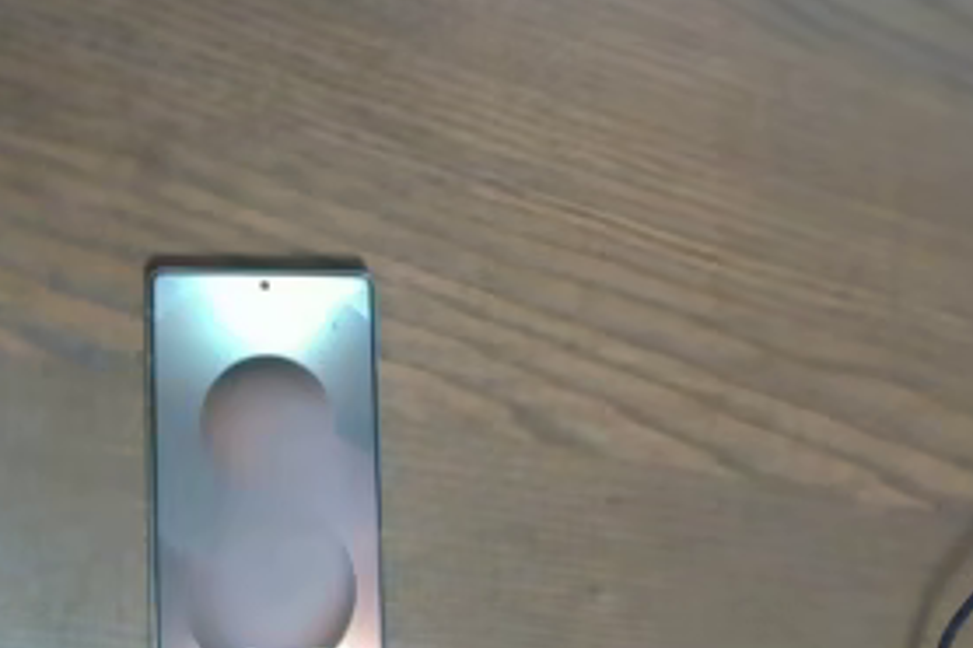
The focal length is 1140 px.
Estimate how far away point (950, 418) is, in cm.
50.2
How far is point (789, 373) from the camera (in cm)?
47.0
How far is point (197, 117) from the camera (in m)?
0.39
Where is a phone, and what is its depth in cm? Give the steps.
Pixel: (260, 324)
Opposite edges: (150, 524), (378, 519)
Span in the image = √((378 - 150)² + (524 - 519)²) = 228 px
Physical span ≈ 7.8 cm
Distance from the camera = focal length × physical span / span in the image = 1140 × 7.8 / 228 = 39.0 cm
